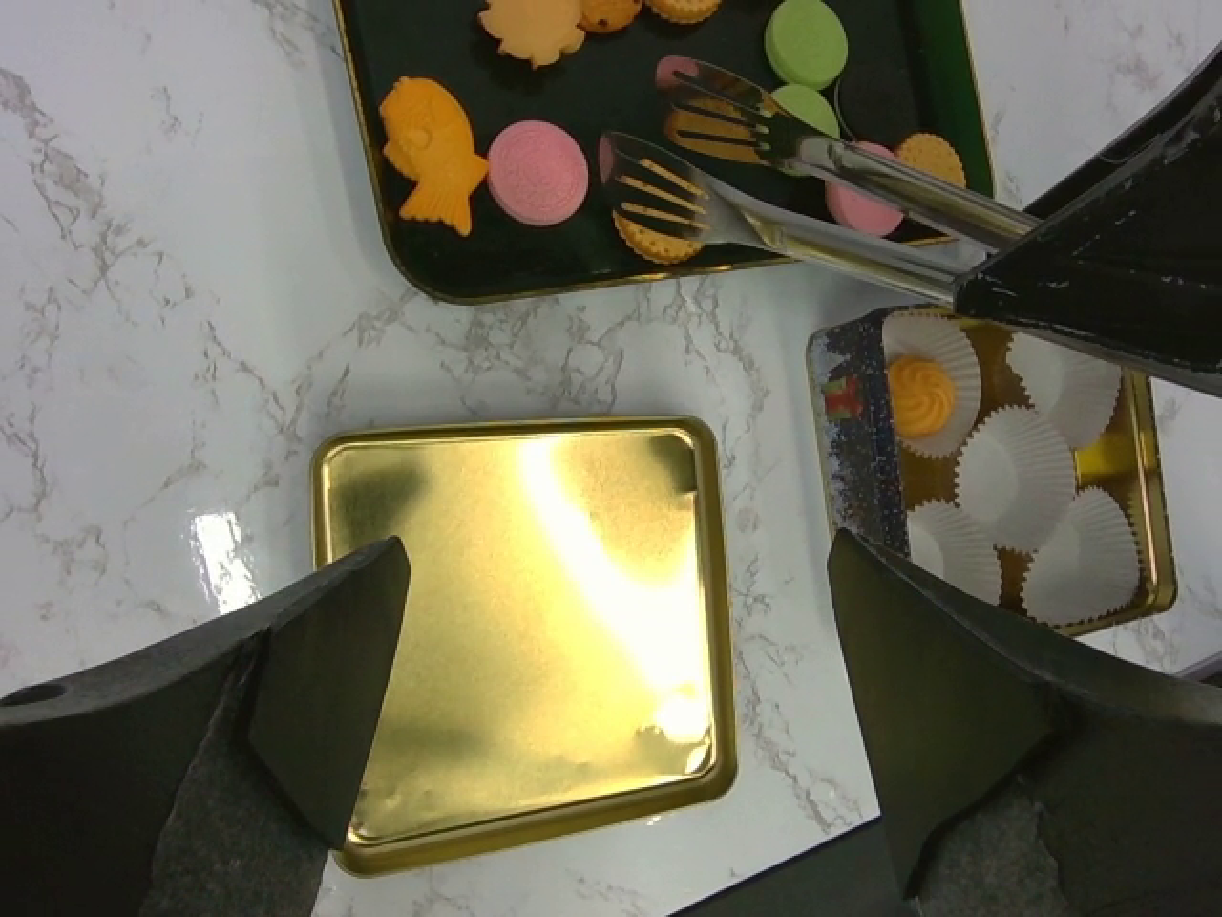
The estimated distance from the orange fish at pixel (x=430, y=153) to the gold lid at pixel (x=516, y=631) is 20.0 centimeters.
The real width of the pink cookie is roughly 4.3 centimeters.
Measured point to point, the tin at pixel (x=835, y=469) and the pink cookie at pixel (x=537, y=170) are 19.6 centimeters apart.
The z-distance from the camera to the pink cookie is 32.1 centimeters.
